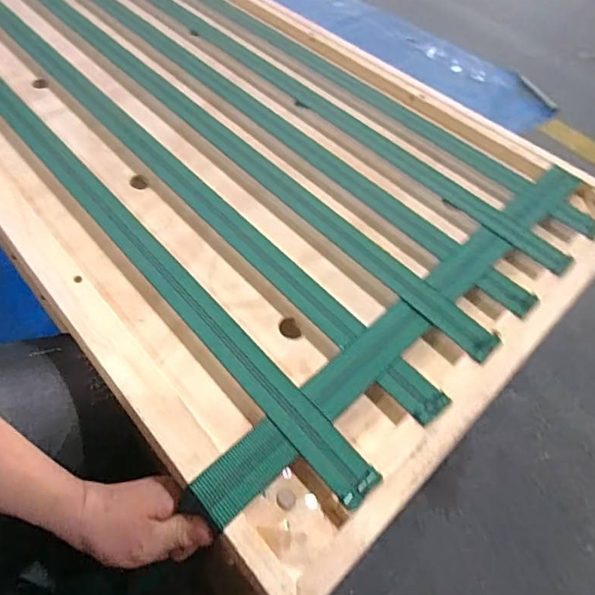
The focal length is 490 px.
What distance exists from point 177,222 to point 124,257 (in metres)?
0.099

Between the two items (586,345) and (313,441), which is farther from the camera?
(586,345)

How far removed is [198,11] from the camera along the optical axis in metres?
0.948

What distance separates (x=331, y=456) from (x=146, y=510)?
172mm

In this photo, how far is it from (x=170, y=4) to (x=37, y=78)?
39.2 cm

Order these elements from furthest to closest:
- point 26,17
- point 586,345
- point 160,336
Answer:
1. point 586,345
2. point 26,17
3. point 160,336

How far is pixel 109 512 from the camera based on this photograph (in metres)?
0.428

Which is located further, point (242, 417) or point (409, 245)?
point (409, 245)

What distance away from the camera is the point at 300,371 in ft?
1.750

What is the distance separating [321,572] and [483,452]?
570 mm

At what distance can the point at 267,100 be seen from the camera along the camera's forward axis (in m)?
0.802

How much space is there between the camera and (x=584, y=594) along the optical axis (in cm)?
86.9

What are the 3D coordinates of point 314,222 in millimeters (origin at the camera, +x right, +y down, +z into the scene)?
(16, -104, 663)

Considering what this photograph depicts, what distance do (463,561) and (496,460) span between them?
0.165 m

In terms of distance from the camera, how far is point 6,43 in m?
0.763

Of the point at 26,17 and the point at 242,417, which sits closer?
the point at 242,417

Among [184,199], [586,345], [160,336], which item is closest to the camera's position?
[160,336]

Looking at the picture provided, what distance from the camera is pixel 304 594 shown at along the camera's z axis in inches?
16.15

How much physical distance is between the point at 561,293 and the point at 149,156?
54.9 cm

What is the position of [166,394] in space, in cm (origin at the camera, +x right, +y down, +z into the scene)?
(-13.0, 9.2, 46.8)

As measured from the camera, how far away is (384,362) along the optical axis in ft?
1.786

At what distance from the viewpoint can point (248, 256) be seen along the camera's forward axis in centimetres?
60.7

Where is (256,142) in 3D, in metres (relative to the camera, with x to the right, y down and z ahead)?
(-0.069, -0.246, 0.745)
